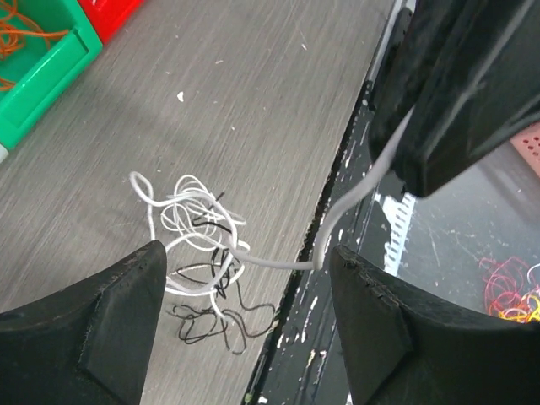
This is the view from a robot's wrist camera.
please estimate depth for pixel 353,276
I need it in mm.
112 millimetres
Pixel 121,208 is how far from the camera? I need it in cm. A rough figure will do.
32 centimetres
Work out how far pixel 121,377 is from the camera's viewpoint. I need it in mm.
95 millimetres
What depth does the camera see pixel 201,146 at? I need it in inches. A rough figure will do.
15 inches
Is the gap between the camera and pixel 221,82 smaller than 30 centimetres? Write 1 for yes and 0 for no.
0
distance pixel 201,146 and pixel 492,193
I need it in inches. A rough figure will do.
19 inches
